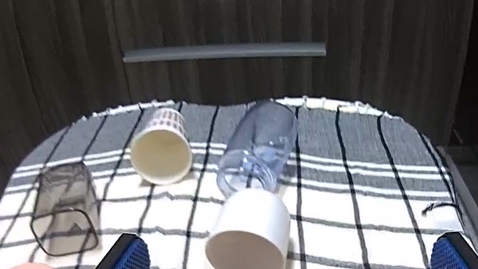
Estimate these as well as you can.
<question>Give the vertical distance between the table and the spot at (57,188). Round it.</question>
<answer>Roughly 0.05 m</answer>
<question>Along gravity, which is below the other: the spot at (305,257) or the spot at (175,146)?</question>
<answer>The spot at (305,257)</answer>
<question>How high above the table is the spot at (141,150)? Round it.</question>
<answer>Roughly 0.05 m</answer>
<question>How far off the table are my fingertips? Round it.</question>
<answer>Roughly 0.18 m</answer>
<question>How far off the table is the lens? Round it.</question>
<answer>Roughly 0.27 m</answer>
